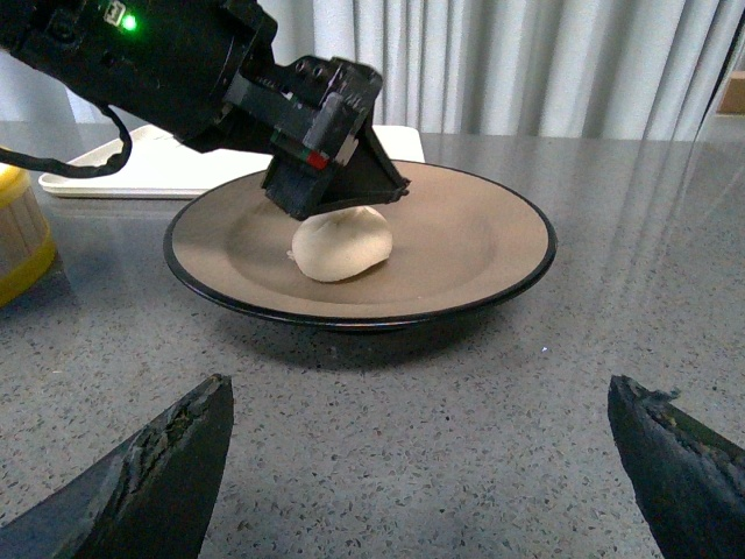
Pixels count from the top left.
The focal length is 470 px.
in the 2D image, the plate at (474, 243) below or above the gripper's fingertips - Above.
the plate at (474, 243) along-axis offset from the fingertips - 19 cm.
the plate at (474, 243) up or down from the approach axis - Down.
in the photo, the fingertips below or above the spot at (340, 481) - Above.
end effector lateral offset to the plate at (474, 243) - Right 6 cm.
